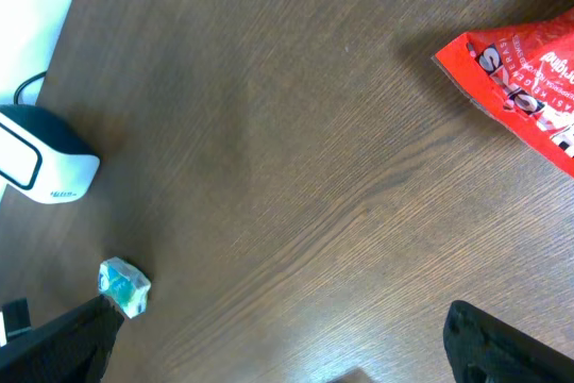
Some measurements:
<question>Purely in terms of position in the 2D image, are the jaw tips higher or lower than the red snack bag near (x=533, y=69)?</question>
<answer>Lower.</answer>
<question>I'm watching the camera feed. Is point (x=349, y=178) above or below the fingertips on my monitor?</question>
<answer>Above.</answer>
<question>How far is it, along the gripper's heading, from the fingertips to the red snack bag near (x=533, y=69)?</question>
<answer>Approx. 0.149 m.</answer>
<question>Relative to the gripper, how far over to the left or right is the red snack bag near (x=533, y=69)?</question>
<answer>Right: 0.154 m.</answer>
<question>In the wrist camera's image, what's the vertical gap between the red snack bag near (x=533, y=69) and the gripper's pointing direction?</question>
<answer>Up: 0.052 m.</answer>
